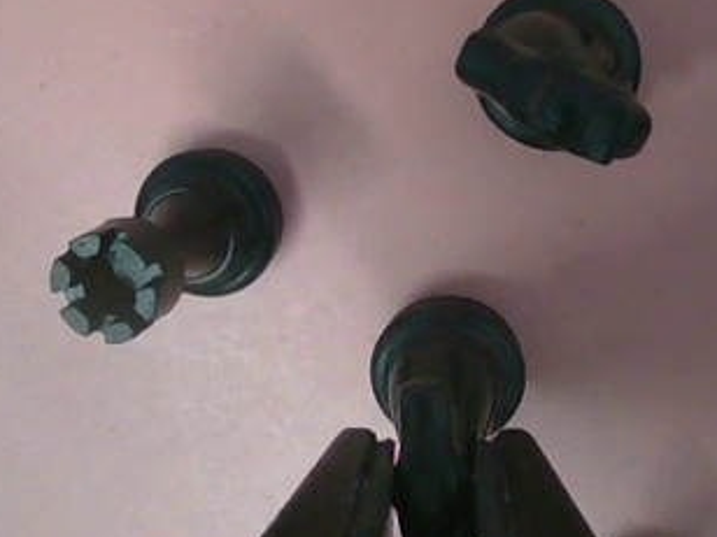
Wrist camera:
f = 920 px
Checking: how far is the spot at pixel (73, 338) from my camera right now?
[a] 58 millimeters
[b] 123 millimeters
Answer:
[b]
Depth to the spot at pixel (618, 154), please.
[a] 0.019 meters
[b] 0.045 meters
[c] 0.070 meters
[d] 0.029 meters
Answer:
[c]
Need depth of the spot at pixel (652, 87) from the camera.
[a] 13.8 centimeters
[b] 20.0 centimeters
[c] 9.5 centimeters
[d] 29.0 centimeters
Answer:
[c]
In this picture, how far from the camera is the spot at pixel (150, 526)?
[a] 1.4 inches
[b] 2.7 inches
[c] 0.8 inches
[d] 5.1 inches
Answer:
[d]
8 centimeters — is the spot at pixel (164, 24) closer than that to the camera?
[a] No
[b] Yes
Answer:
[a]
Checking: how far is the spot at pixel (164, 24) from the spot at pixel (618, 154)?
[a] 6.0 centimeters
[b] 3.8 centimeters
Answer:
[a]
